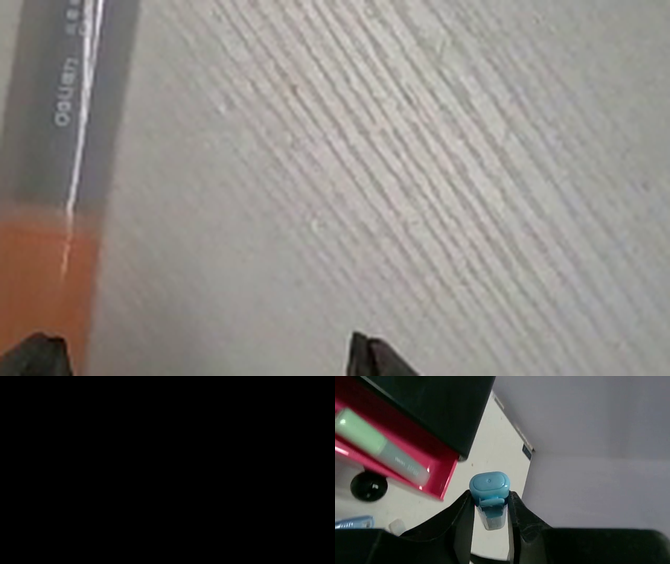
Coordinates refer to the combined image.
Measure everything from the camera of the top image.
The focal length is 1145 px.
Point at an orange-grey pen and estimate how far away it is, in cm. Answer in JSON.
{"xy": [68, 80], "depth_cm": 23.3}
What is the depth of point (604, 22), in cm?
25.1
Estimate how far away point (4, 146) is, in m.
0.236
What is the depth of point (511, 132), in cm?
25.1
